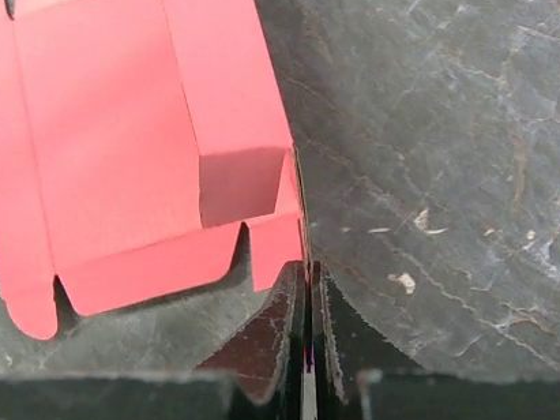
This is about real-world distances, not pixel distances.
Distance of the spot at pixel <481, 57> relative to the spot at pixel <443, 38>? 1.7 cm
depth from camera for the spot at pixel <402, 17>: 21.8 cm
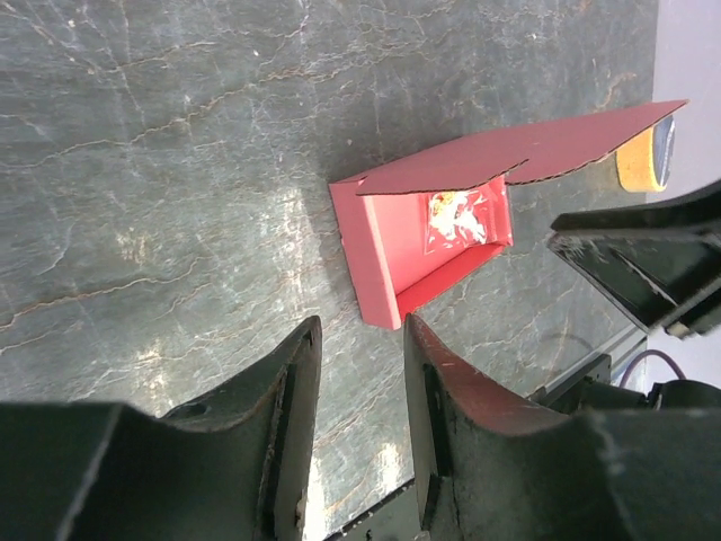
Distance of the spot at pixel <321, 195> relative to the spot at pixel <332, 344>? 7.9 cm
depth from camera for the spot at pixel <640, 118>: 18.8 cm
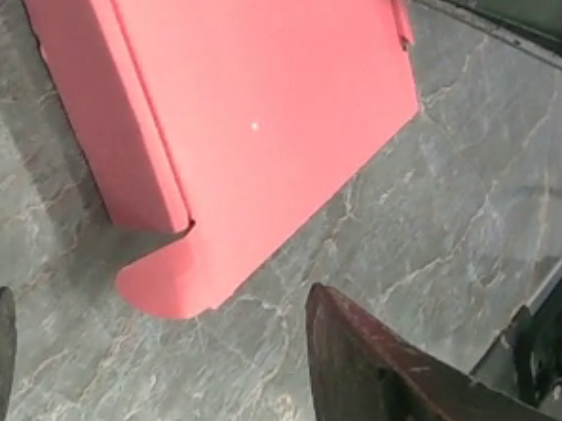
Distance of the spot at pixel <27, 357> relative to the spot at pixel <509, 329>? 29.8 cm
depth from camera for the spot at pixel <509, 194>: 40.7 cm
